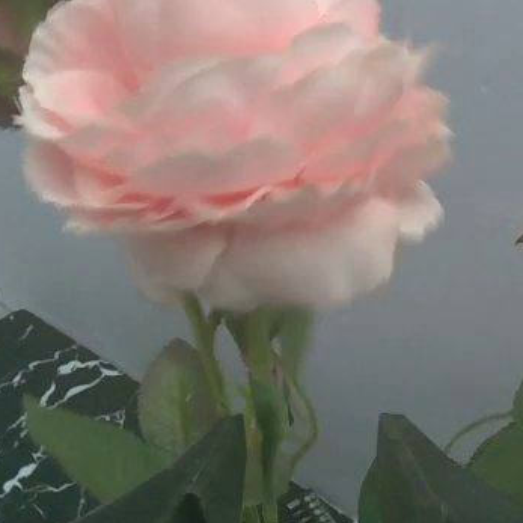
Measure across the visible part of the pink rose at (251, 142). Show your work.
Real size ≈ 6.8 cm
Opposite edges: (30, 142), (448, 142)
Size in pixels = 448 - 30 = 418 px
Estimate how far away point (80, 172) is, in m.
0.100
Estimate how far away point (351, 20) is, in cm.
10.4
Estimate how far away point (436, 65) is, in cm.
30.2
